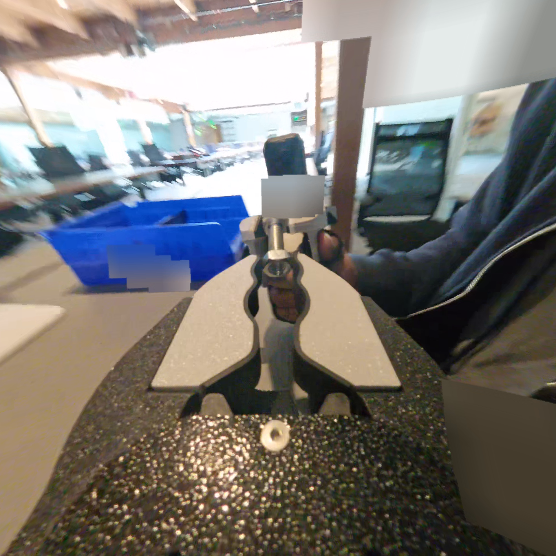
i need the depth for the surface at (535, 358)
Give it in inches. Somewhere near 7.5 in.
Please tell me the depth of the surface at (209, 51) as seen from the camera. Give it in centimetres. Around 483.0 cm.
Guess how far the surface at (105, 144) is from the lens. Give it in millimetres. Around 4940 mm.
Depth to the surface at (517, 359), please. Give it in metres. Approximately 0.201 m.
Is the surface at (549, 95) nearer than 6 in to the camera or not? No.
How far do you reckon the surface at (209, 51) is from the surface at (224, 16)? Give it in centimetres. About 62.2 cm.
